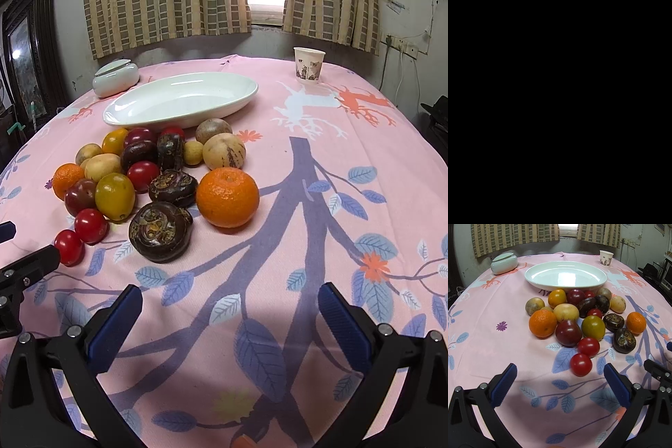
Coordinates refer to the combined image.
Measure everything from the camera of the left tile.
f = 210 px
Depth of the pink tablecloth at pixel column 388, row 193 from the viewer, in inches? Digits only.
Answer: 6.7
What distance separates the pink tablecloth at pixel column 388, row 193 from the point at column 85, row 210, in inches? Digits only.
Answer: 11.6
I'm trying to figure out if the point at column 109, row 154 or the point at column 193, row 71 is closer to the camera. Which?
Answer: point at column 109, row 154
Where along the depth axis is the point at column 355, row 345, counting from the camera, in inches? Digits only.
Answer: 2.4
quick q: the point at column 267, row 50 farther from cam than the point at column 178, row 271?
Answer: yes
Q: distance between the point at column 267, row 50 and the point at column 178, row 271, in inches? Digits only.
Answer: 44.9
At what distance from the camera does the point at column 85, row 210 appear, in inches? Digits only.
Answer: 6.2
